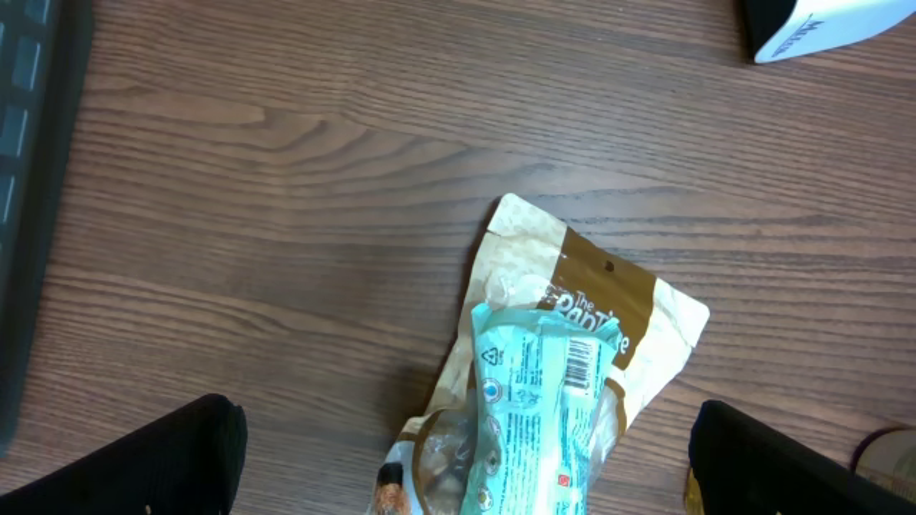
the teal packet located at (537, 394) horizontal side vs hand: right
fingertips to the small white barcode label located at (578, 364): 6 in
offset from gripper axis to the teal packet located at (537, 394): right: 2 in, down: 4 in
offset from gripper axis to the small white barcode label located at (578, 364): right: 2 in, down: 3 in
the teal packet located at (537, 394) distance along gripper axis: 4 in
